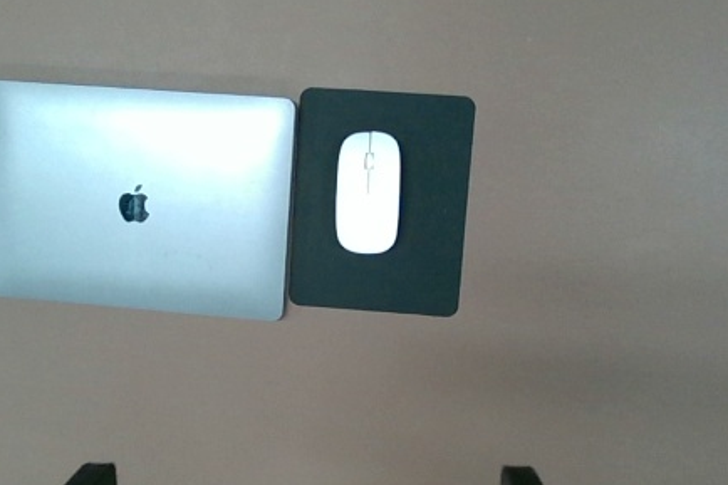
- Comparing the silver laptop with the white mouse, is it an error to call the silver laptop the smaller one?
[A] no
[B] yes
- [B] yes
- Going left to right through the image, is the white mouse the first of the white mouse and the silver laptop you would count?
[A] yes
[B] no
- [B] no
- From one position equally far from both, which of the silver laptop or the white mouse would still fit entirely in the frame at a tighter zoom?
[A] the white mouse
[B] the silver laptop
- [A] the white mouse
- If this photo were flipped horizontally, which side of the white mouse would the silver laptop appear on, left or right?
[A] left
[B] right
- [B] right
